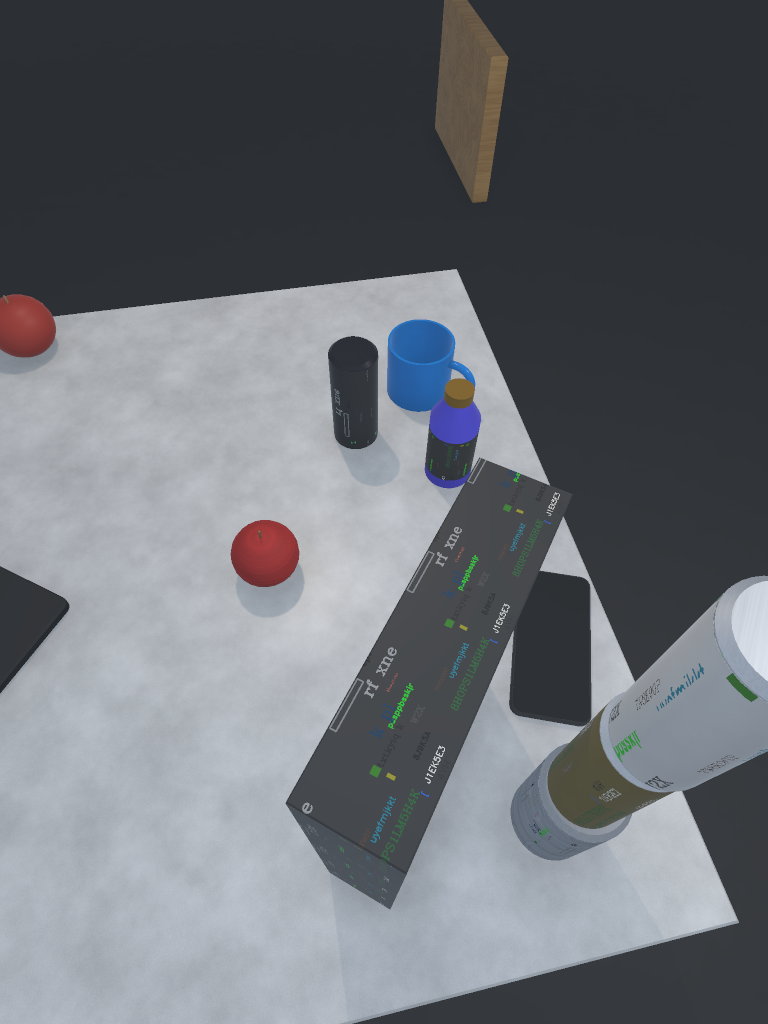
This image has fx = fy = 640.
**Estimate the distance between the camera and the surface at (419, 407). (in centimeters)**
Close to 80.0 centimeters.

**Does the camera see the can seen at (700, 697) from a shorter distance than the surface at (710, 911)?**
Yes

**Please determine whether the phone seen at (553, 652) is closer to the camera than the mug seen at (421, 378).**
Yes

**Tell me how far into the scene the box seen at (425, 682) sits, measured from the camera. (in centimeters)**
Roughly 29.2 centimeters from the viewpoint.

